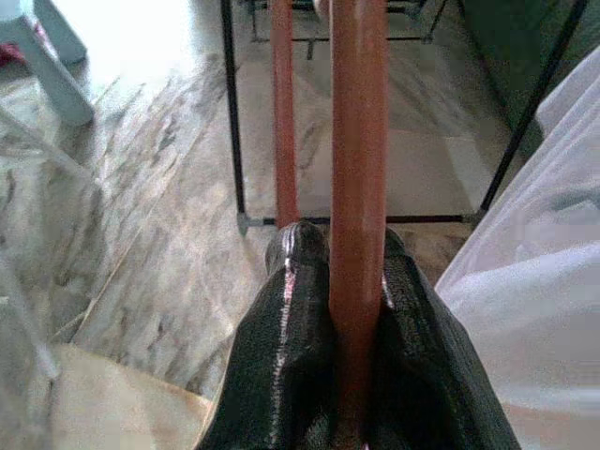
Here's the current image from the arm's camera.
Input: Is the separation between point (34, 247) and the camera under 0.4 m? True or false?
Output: false
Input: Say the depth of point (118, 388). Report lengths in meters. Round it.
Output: About 0.72 m from the camera.
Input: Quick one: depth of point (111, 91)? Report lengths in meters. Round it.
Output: Roughly 1.05 m.
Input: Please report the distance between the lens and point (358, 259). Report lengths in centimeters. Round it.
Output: Around 6 cm.
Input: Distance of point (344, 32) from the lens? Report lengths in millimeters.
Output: It's 60 mm away.
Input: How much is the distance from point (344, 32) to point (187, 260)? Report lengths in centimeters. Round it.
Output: Straight line: 83 cm.
